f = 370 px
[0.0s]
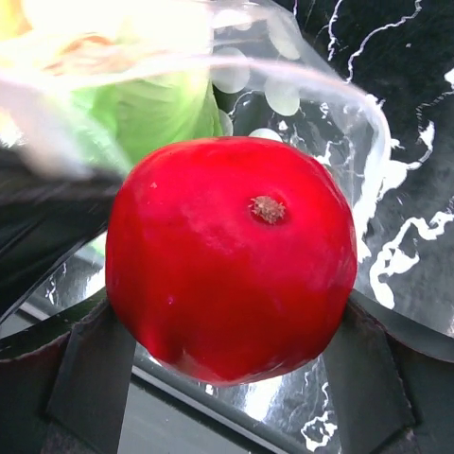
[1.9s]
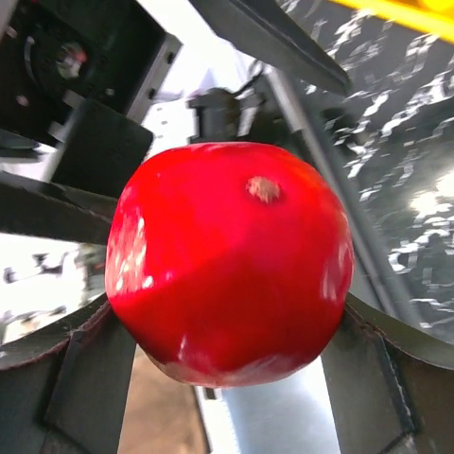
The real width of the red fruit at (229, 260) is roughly 6.8 cm.
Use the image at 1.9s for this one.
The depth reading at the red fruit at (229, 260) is 8.4 cm.
